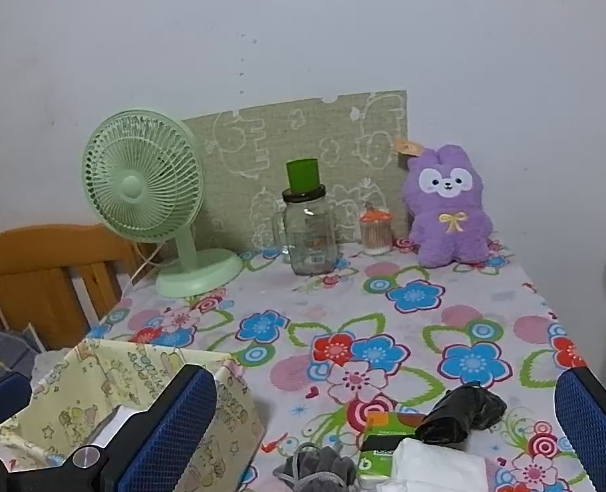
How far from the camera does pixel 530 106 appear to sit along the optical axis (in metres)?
0.656

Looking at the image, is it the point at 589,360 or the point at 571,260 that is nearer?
the point at 571,260

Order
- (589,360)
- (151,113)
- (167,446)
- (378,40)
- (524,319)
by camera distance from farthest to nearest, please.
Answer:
1. (589,360)
2. (378,40)
3. (151,113)
4. (524,319)
5. (167,446)

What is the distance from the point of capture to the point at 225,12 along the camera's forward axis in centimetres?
68.9

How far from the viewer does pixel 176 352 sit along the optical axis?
362mm

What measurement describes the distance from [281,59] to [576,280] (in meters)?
0.780

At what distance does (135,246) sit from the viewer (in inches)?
33.62

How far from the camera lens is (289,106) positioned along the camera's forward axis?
0.742m

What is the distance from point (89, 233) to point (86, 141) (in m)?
0.206

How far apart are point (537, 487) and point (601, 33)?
0.799m

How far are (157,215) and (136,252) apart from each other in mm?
286

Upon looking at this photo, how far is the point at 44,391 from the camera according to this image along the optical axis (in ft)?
1.096

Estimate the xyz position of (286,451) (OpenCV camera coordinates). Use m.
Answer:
(-0.022, 0.189, 0.349)

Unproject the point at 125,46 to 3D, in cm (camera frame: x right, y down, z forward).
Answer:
(-39.5, -41.2, 73.9)

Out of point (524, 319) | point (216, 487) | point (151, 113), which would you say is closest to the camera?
point (216, 487)

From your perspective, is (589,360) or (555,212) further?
(589,360)

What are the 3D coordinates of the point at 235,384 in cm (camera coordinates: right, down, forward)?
(-6.1, 11.7, 33.5)

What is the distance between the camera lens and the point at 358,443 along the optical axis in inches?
13.45

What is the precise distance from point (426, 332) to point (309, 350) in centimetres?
14.7

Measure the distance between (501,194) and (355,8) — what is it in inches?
17.97

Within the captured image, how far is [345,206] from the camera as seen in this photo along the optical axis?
31.39 inches

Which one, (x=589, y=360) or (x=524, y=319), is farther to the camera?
(x=589, y=360)

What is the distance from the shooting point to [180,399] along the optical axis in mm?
96
